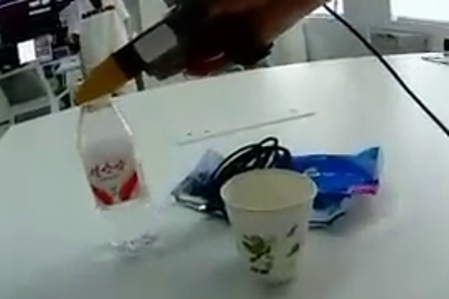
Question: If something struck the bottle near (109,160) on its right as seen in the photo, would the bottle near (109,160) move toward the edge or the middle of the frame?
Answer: the edge

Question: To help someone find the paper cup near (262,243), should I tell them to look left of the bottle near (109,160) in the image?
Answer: no

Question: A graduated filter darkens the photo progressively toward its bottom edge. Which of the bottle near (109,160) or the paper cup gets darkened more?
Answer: the paper cup

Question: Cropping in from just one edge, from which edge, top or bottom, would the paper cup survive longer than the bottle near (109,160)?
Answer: top

